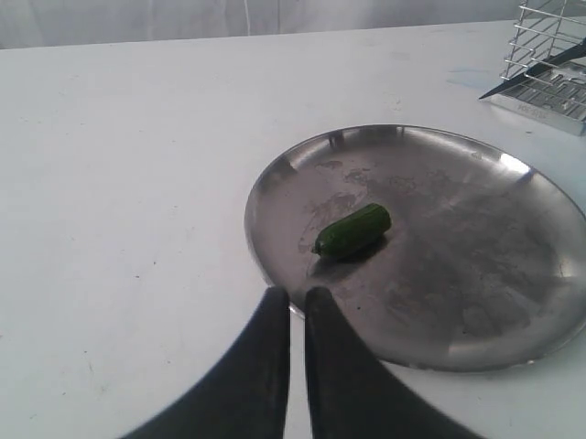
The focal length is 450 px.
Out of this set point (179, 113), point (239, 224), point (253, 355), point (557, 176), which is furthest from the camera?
point (179, 113)

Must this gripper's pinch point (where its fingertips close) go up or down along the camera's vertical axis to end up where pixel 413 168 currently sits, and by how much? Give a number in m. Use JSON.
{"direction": "up", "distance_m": 0.059}

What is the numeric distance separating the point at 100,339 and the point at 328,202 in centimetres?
19.0

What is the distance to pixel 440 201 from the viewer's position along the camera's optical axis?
1.216 ft

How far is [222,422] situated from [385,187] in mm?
335

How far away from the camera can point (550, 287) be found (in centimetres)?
30.2

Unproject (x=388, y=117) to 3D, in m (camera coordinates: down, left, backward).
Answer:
(-0.087, -0.104, -0.484)

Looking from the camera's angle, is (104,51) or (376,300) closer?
(376,300)

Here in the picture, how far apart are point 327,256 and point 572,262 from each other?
0.559 ft

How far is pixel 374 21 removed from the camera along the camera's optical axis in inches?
28.11

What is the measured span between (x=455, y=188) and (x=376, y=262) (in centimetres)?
11.6

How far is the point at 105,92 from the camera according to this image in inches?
20.81

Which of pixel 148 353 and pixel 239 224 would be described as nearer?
pixel 148 353

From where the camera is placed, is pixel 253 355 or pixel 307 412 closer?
pixel 253 355

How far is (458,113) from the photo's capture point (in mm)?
492

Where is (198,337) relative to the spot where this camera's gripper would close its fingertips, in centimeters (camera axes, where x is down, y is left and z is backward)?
(5.1, 5.8, -15.1)

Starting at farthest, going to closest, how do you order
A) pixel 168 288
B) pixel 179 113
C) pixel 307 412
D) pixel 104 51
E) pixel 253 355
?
pixel 104 51, pixel 179 113, pixel 168 288, pixel 307 412, pixel 253 355

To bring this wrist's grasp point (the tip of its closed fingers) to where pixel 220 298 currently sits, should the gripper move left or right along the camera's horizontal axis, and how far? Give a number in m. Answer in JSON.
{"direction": "left", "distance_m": 0.048}

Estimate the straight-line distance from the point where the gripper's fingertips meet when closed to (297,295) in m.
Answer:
0.175

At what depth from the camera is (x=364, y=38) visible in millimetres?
665

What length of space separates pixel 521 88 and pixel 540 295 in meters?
0.309

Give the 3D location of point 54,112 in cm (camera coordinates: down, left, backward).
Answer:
(-9.2, 25.3, -48.6)

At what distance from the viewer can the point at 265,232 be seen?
13.25 inches

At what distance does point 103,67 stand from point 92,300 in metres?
0.395

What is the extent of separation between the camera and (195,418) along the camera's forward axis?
0.063m

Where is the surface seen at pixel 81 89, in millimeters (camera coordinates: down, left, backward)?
(-129, 247, -535)

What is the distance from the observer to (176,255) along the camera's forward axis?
1.057 ft
